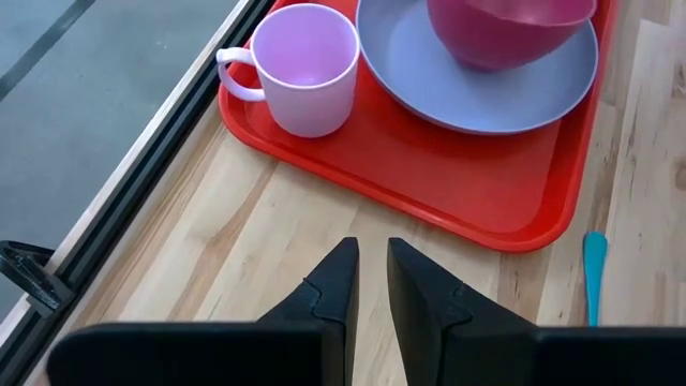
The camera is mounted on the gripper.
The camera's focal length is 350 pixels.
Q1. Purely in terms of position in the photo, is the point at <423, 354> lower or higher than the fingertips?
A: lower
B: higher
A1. A

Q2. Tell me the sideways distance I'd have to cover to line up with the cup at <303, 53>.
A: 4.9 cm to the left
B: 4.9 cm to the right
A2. A

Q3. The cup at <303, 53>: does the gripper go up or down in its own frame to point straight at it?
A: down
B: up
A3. B

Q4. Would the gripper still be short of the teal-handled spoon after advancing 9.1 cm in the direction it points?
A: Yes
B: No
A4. A

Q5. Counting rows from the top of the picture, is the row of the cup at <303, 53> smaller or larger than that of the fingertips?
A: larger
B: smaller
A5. B

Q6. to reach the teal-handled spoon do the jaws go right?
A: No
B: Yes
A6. B

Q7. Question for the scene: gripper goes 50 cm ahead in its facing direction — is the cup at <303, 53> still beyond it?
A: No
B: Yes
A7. A

